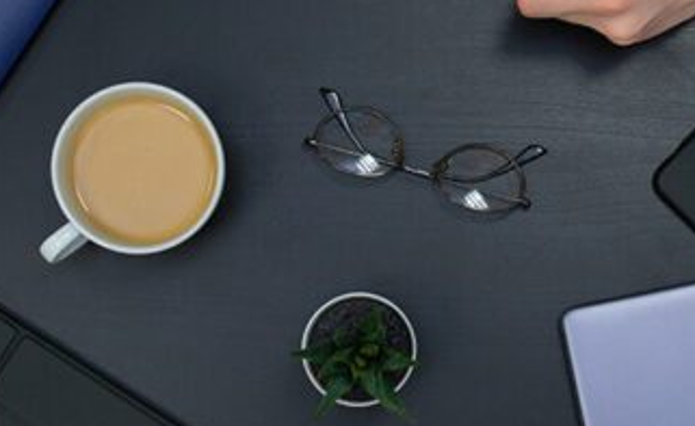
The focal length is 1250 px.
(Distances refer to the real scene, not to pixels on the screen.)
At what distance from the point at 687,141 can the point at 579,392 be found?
202 mm

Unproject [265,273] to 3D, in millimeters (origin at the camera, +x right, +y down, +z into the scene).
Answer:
(-58, 44, 927)

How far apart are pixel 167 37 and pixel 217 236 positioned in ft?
0.49

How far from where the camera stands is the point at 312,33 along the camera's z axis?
0.93m

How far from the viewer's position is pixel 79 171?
0.89m

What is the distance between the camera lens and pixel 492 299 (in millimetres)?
916

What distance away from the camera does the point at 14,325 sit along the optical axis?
933 mm

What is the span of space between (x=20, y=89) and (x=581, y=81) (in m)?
0.41

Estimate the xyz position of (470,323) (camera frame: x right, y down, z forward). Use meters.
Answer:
(0.09, 0.08, 0.92)

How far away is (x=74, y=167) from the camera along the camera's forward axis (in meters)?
0.89

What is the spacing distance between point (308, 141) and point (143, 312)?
17 centimetres

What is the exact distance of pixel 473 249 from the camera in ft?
3.01

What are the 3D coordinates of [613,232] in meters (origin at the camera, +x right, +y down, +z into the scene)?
(0.20, 0.01, 0.91)

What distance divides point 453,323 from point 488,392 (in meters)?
0.06

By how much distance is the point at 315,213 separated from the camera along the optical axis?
3.03 ft

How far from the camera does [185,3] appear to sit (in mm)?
933

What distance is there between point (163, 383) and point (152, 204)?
0.44 feet

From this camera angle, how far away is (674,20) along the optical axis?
891mm
